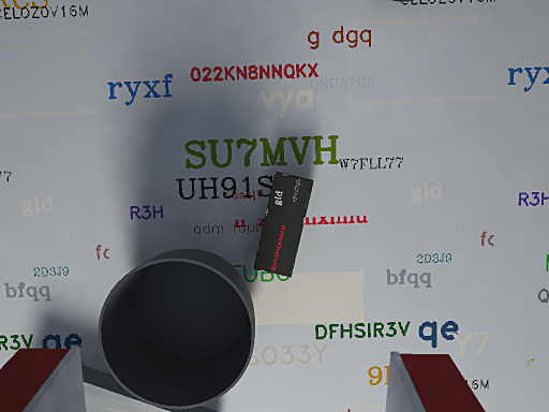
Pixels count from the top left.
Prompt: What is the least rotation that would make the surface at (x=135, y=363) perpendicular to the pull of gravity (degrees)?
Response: 85°

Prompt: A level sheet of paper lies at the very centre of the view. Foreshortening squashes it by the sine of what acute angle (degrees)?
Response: 84°

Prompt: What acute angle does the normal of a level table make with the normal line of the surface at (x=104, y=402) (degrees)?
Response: 0°

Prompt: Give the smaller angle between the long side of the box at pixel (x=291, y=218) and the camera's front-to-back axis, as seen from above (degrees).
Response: 14°

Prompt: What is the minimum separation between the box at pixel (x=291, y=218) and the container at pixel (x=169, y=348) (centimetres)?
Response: 1.2 centimeters

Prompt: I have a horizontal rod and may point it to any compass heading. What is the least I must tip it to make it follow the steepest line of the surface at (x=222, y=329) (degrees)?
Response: 0°

